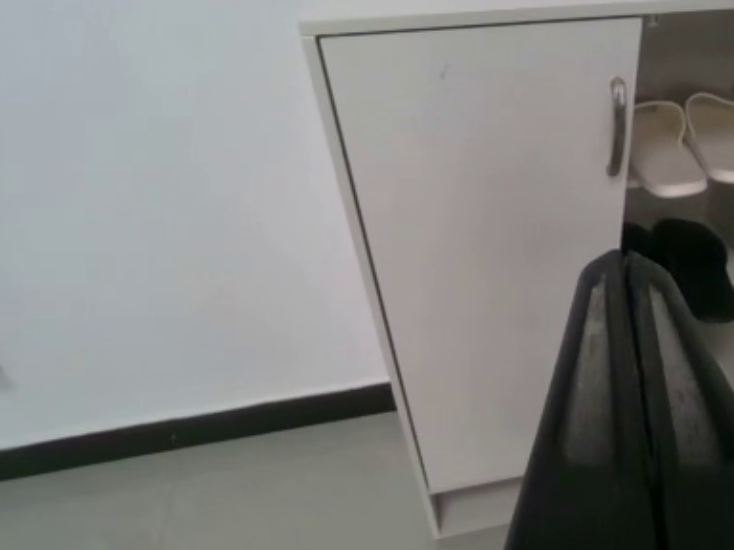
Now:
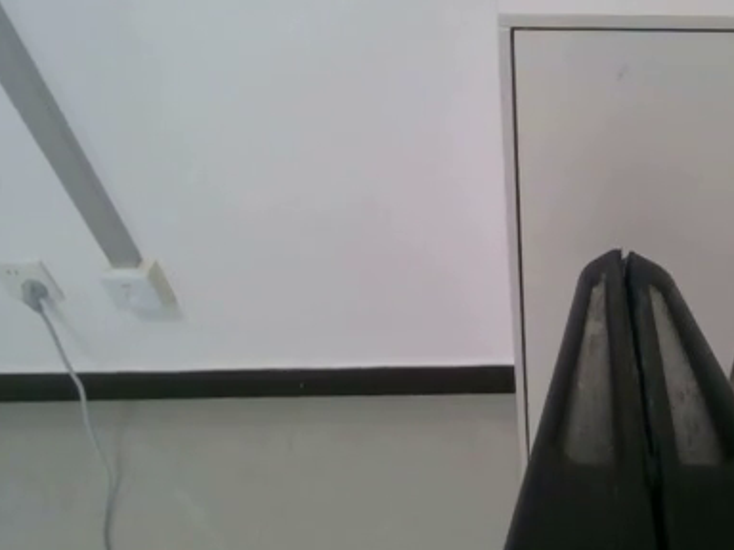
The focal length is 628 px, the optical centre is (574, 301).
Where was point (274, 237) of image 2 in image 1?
[109, 283]
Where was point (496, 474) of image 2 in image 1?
[397, 494]
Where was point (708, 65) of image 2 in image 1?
[528, 58]
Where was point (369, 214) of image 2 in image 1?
[216, 246]
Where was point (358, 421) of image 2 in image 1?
[241, 465]
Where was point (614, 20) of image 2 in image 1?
[423, 20]
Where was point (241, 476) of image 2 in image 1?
[113, 548]
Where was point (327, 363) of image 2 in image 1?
[197, 410]
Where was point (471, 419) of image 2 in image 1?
[365, 442]
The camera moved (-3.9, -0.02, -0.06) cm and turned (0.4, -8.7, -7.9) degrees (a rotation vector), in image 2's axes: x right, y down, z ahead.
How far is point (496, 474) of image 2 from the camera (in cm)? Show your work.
In image 1: (397, 494)
Lens distortion: small
Without the rotation = (397, 494) rotated by (-0.4, 8.7, 7.9) degrees = (472, 473)
Disparity in x = 472 - 496 = -24 px
Pixels from centre = 472 - 574 = -102 px
Depth = (focal length · move right - pixels from centre · move ahead) / disparity = (628 · (-3.9) - (-102) · (-0.06)) / (-24) = (-2449.2 - 6.12) / (-24) = -2455.32 / (-24) = 102.3 cm
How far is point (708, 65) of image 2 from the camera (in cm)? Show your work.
In image 1: (528, 58)
Lens distortion: small
Without the rotation = (528, 58) rotated by (-0.4, 8.7, 7.9) degrees = (657, 65)
Disparity in x = 657 - 708 = -51 px
Pixels from centre = 657 - 574 = 83 px
Depth = (focal length · move right - pixels from centre · move ahead) / disparity = (628 · (-3.9) - 83 · (-0.06)) / (-51) = (-2449.2 - (-4.98)) / (-51) = -2444.22 / (-51) = 47.9 cm
